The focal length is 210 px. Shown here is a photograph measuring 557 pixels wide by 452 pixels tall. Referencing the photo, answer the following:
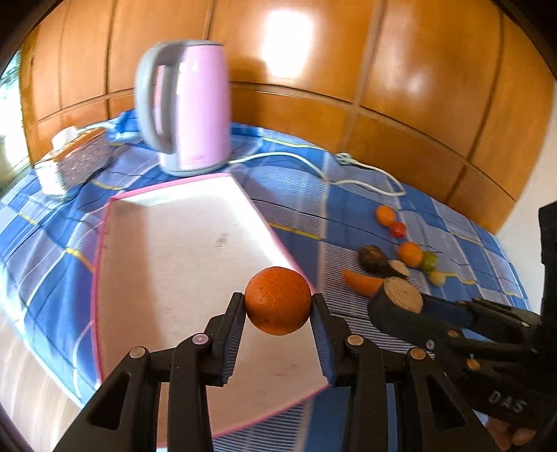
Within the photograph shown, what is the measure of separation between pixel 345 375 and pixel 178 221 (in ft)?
0.837

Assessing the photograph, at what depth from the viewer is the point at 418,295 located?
0.407 ft

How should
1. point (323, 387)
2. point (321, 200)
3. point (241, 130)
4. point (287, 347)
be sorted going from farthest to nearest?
point (241, 130), point (321, 200), point (287, 347), point (323, 387)

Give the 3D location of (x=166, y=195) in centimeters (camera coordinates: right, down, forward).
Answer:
(-15.8, -6.7, 27.4)

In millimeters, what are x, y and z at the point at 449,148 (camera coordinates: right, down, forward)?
(482, -260, 404)

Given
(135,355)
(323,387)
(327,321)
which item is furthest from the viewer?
(323,387)

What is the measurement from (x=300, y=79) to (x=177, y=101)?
0.297m

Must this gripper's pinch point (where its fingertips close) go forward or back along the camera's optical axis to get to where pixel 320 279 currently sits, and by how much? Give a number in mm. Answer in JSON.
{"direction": "forward", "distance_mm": 100}

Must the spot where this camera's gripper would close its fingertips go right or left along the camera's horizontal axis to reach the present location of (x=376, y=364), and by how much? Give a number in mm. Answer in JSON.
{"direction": "right", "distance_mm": 36}

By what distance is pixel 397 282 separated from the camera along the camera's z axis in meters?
0.130

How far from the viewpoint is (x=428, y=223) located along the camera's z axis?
1.282 ft

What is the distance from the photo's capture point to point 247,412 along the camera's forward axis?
0.122 metres

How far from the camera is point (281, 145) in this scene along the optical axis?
48.1 cm

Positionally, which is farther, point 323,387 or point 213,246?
point 213,246

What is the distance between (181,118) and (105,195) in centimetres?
19.1

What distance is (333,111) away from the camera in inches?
16.86

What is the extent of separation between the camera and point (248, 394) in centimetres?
13.3

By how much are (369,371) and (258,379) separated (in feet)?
0.381

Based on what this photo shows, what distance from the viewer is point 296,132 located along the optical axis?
478 millimetres

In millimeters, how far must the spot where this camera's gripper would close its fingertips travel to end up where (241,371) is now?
75

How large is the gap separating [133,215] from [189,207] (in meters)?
0.085

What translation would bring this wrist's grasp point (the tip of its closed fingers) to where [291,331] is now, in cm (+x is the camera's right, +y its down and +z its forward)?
(0.8, 1.3, -2.3)

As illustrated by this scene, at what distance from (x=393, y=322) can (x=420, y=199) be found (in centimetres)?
48.4

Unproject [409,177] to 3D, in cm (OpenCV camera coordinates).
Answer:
(37.1, -18.2, 49.5)

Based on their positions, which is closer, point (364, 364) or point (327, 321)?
point (364, 364)

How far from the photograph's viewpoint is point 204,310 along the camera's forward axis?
0.586 ft
